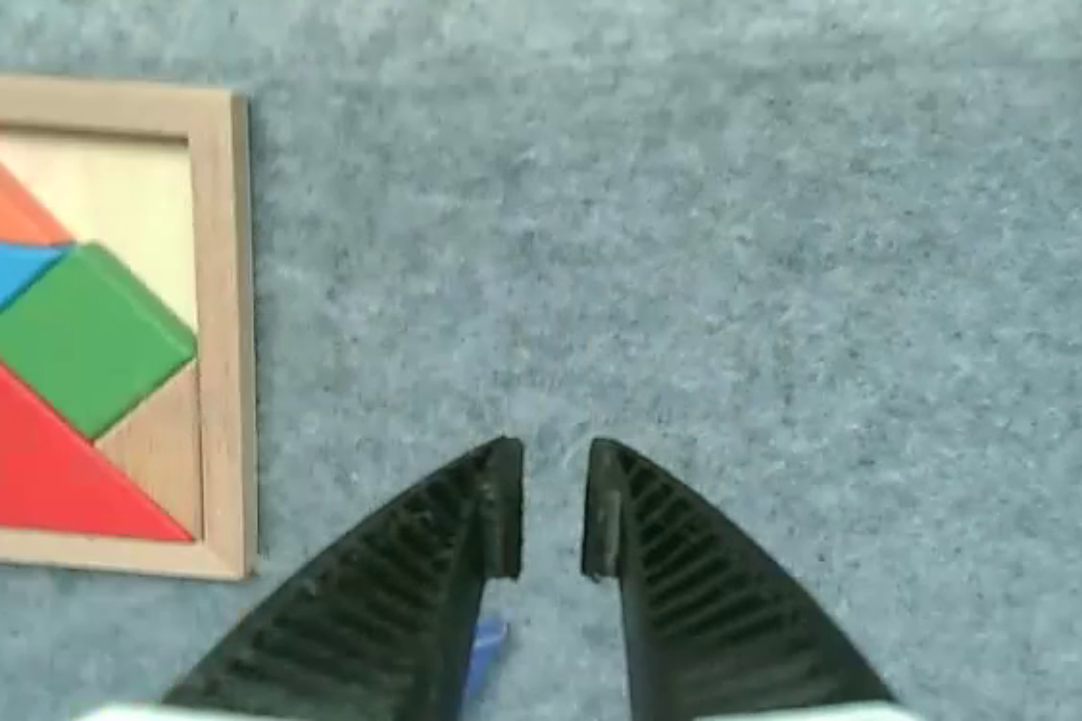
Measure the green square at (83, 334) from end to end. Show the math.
True size ≈ 3.4 cm
Endpoints: (34, 285), (144, 395)
Apparent size = √((144 - 34)² + (395 - 285)²) = 156 px
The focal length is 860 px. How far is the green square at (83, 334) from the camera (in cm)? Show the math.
Distance = focal length × true size / apparent size = 860 × 3.4 / 156 = 18.7 cm
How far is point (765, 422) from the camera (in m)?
0.21
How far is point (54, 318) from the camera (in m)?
0.19
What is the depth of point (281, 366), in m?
0.21
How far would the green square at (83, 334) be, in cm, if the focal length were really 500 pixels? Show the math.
Distance = focal length × true size / apparent size = 500 × 3.4 / 156 = 10.9 cm
